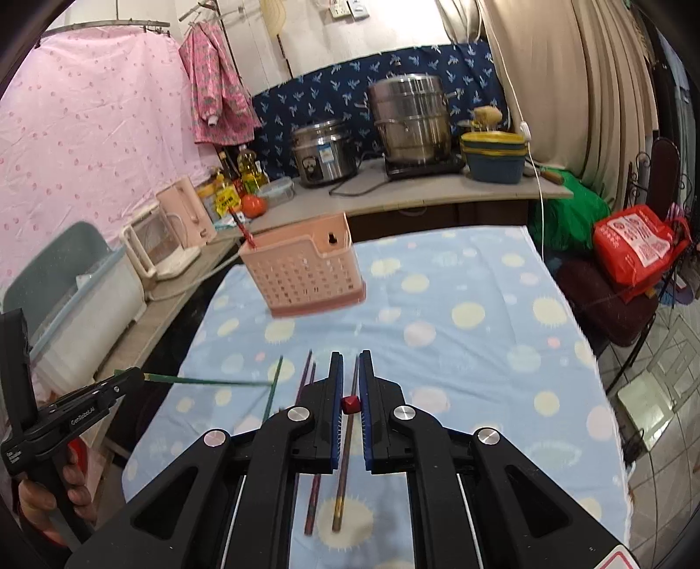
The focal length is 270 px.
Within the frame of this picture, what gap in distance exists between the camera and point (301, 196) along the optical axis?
1.002 metres

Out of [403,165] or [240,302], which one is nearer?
[240,302]

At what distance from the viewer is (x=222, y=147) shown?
110.8cm

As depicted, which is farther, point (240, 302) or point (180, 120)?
point (180, 120)

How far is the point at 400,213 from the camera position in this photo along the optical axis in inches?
32.67

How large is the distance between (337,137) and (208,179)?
0.668 meters

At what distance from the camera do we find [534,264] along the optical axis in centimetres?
42.7

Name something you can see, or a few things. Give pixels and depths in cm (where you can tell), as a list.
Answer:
- green chopstick (218, 382): 40.0 cm
- red bag (638, 244)

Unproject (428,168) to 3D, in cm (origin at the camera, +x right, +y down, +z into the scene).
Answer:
(25.9, -42.8, 82.5)

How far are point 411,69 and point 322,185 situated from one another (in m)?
0.681

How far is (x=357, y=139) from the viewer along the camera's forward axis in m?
1.151

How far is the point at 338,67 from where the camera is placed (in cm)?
89.2

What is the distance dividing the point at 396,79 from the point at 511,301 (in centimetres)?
75.7

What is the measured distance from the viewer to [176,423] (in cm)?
34.6

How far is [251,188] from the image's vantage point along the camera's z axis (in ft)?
3.563

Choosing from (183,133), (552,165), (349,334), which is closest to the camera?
(349,334)

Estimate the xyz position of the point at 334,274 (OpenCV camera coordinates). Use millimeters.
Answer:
(-29, -32, 441)

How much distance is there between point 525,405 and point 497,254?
319 millimetres
